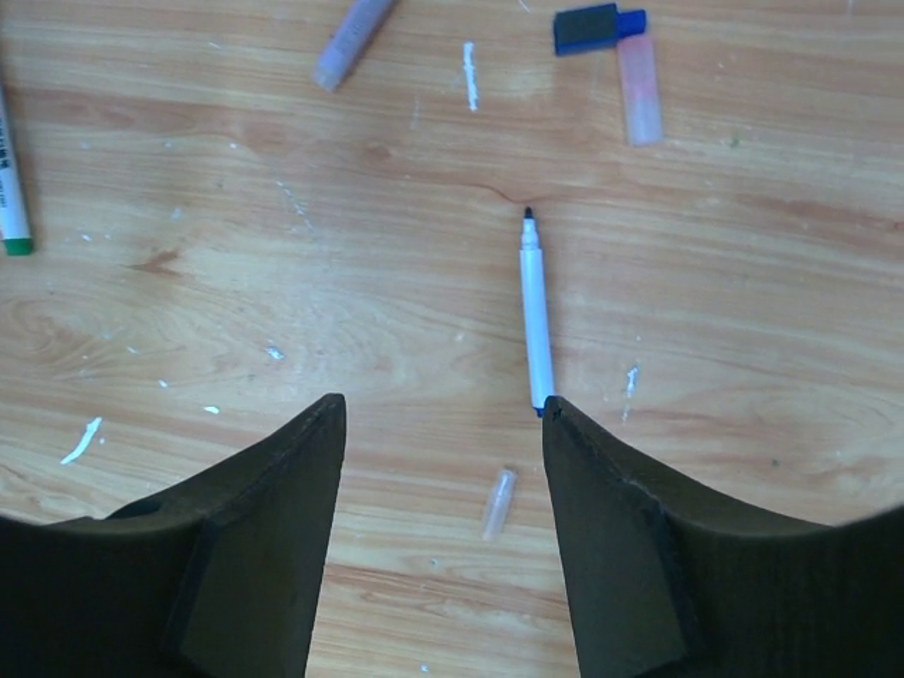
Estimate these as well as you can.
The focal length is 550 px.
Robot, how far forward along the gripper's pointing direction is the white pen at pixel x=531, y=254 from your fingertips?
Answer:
About 0.087 meters, forward only.
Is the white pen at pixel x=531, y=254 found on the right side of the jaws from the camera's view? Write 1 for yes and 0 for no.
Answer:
1
